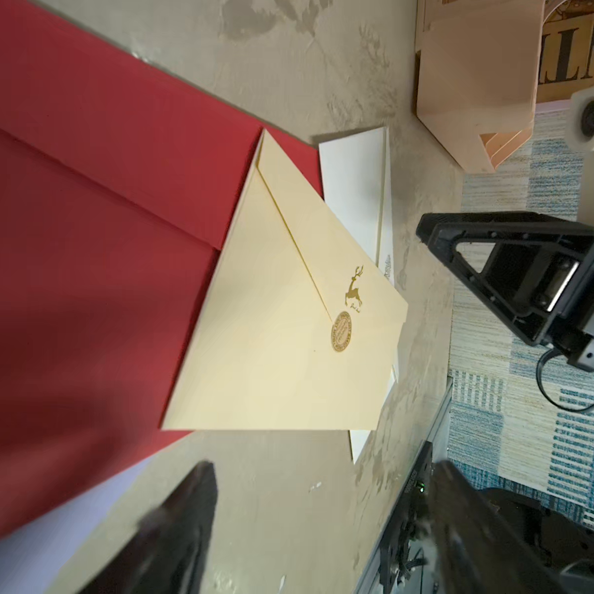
[request] To back the gripper away from the red envelope along the image's horizontal axis, should it move left or right?
[reply] right
[request] Camera-relative depth: does the round gold seal move closer or farther to get to the red envelope?
[reply] closer
[request] Compared to the red envelope, does the round gold seal lie to the left or the right in this wrist-camera image?
[reply] right
[request] If the robot picked up the red envelope, which way would it have to carry it in the image to reach the round gold seal, down or up?
[reply] down
